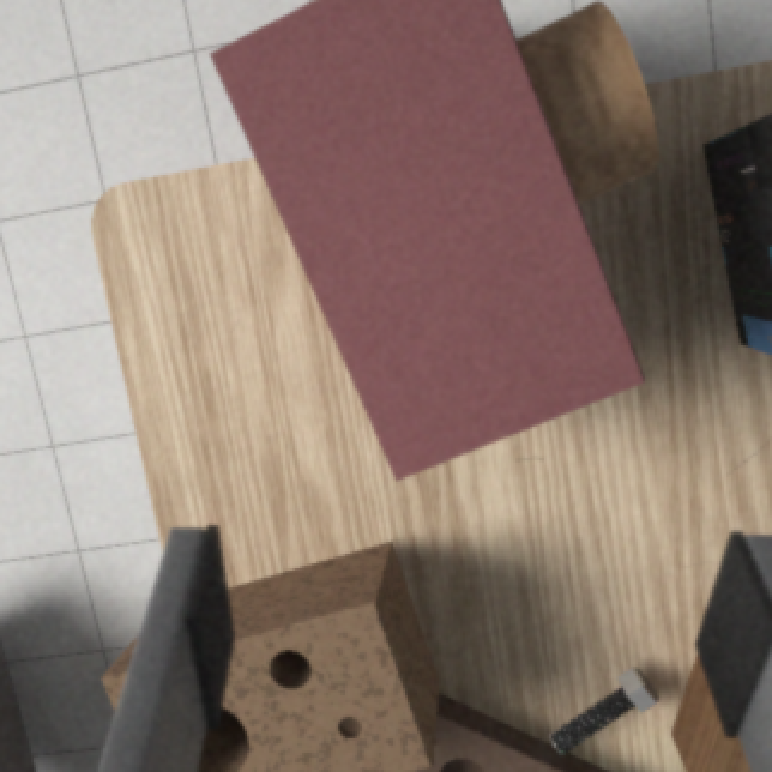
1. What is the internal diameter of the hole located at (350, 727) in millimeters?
7
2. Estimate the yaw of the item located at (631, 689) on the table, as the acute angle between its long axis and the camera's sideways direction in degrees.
40
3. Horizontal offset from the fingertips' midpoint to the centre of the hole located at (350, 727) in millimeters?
90
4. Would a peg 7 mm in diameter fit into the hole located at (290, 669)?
yep
